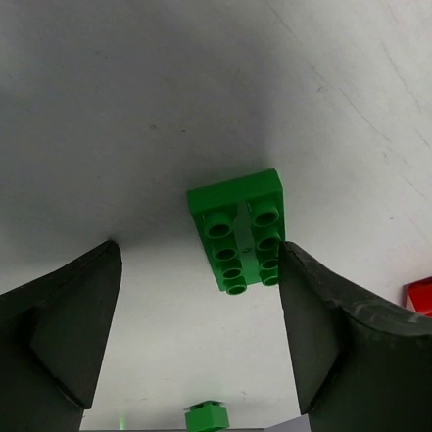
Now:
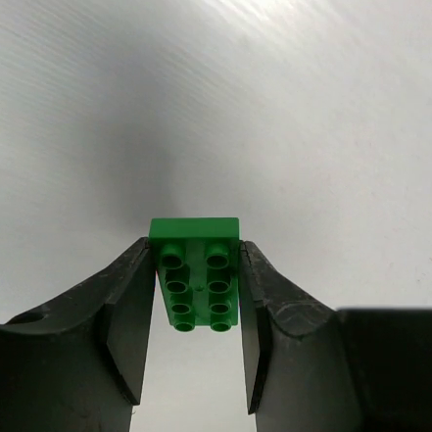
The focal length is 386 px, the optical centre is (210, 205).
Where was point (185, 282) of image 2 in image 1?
moved
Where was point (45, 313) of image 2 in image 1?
on the gripper
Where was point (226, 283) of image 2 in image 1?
moved
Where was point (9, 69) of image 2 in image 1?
out of view
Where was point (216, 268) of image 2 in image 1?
moved
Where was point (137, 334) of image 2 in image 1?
on the gripper
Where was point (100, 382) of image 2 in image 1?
on the gripper
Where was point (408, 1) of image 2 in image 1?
out of view
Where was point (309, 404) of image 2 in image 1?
on the gripper
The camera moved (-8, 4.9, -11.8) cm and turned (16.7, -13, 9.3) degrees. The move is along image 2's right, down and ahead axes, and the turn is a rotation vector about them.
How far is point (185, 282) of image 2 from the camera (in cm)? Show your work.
Same point in image 1: it moved, so can't triangulate
Depth ~ 14.5 cm
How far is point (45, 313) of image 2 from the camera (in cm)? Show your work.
Same point in image 1: it moves with the camera, so can't triangulate
Depth ~ 7.6 cm
